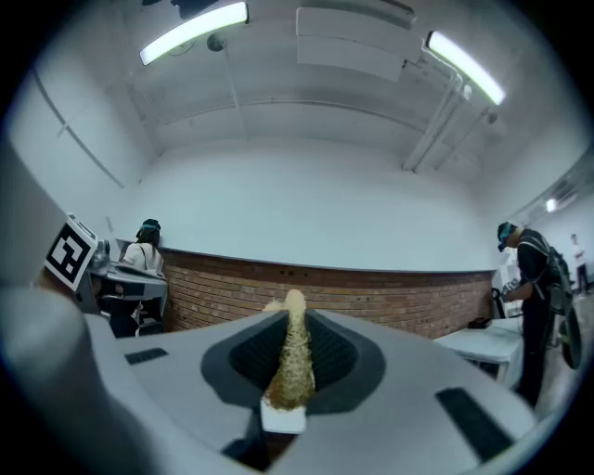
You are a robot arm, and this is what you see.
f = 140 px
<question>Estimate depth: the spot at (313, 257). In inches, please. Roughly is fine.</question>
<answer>Looks like 40 inches.</answer>
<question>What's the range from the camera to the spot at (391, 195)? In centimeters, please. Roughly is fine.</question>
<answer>The depth is 129 centimeters.</answer>
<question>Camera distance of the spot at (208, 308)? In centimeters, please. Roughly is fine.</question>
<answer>The depth is 97 centimeters.</answer>
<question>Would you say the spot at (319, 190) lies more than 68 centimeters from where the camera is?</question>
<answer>yes</answer>
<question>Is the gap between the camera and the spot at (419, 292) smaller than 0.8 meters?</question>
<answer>no</answer>
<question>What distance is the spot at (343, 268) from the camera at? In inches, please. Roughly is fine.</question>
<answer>Roughly 40 inches from the viewpoint.</answer>
